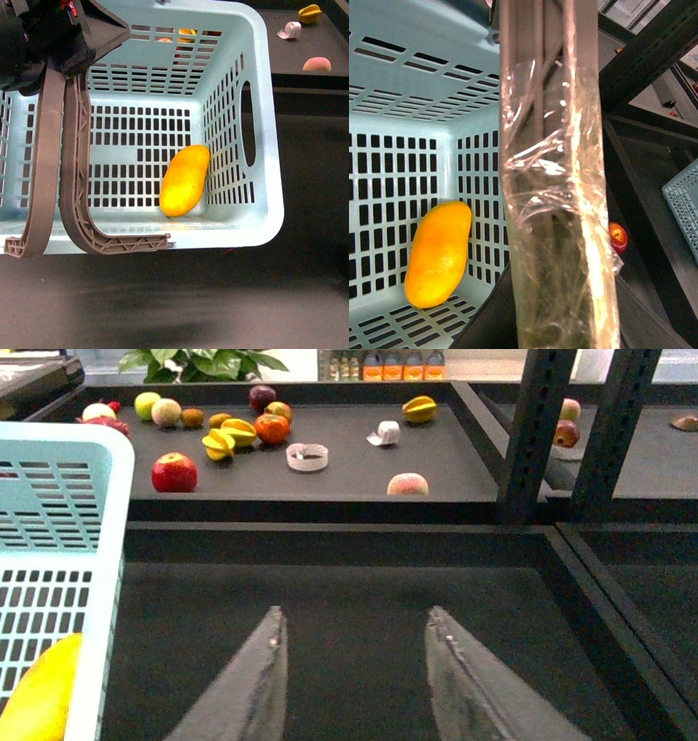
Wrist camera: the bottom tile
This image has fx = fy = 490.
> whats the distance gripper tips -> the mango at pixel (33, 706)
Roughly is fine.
42 centimeters.
